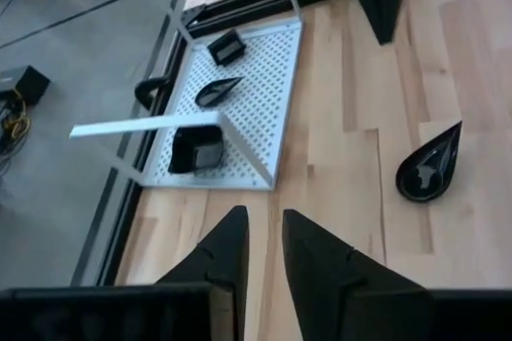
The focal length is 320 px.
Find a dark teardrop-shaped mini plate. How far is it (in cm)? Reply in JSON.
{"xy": [427, 169], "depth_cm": 33.0}
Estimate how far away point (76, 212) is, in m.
1.941
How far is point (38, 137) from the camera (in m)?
2.578
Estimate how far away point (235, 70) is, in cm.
55.8
